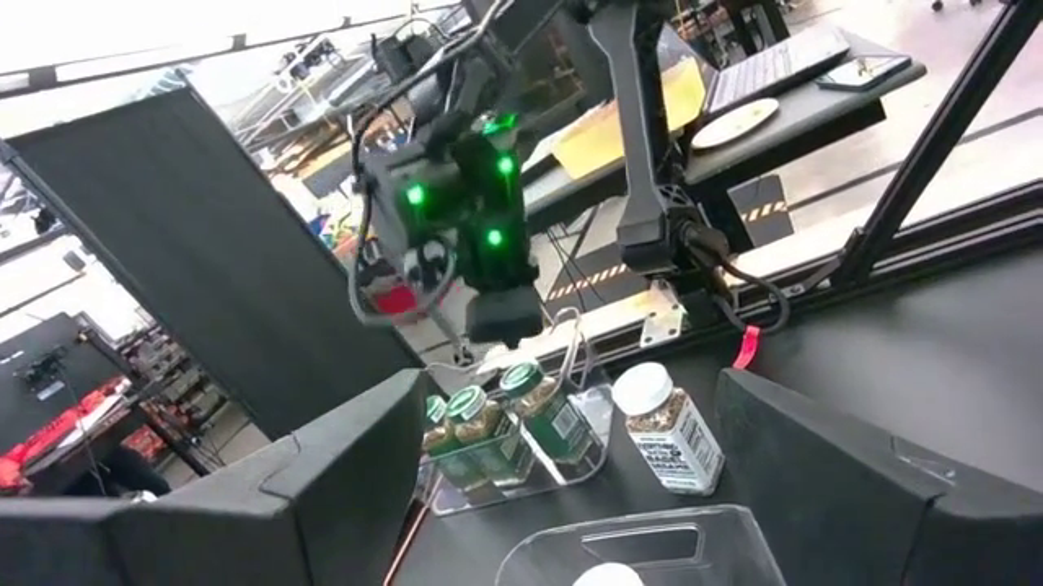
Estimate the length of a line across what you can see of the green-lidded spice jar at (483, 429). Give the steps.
Actual size ≈ 11.8 cm
Edge pixels: (455, 395), (525, 480)
Size in pixels = √((525 - 455)² + (480 - 395)²) = 110 px
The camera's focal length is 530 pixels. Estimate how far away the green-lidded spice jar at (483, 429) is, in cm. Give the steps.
Depth = focal length · actual size / size in pixels = 530 · 11.8 / 110 = 56.9 cm
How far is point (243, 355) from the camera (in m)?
1.527
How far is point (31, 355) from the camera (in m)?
2.282
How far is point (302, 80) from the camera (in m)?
4.211
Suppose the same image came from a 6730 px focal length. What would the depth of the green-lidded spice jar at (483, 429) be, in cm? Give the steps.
Depth = focal length · actual size / size in pixels = 6730 · 11.8 / 110 = 721.9 cm
